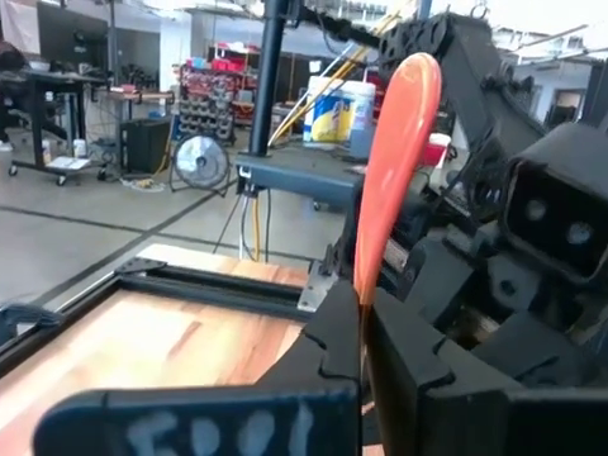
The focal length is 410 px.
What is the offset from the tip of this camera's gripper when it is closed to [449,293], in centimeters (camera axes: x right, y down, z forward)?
(4.5, 0.8, 6.2)

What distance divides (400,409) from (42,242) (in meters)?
3.154

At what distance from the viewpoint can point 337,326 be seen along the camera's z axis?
8.0 centimetres

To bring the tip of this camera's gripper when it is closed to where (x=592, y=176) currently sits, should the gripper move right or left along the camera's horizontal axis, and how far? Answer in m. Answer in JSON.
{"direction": "right", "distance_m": 0.084}

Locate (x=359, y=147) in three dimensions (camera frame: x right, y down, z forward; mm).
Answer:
(164, -237, 1204)

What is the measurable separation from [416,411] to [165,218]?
3.488 metres

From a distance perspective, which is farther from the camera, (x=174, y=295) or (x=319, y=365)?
(x=174, y=295)

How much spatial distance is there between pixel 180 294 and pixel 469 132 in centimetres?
48.7

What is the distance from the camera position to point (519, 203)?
6.20 inches

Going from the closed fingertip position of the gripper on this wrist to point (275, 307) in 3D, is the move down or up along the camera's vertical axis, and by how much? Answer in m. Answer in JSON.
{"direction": "down", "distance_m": 0.098}

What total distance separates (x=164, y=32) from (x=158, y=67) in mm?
358

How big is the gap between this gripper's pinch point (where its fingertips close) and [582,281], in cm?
9.9

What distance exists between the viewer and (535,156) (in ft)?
0.486

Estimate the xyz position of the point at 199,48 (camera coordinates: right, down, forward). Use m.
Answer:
(-1.077, -1.862, 4.333)

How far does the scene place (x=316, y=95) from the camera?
1.224 meters

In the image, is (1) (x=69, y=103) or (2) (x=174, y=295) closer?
(2) (x=174, y=295)

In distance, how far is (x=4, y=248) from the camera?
260.0cm

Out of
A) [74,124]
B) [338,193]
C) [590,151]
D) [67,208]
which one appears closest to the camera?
[590,151]

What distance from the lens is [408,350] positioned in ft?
0.228

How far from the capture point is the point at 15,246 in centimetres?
265.0

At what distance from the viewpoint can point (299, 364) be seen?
65 millimetres

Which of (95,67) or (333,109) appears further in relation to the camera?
(95,67)

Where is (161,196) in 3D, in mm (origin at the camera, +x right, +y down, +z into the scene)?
(-1298, -284, 3846)

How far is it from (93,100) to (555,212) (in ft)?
15.948

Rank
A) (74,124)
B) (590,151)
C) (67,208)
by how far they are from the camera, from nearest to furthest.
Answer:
1. (590,151)
2. (67,208)
3. (74,124)

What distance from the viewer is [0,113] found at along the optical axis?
402.6 cm

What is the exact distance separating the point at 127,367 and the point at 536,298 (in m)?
0.457
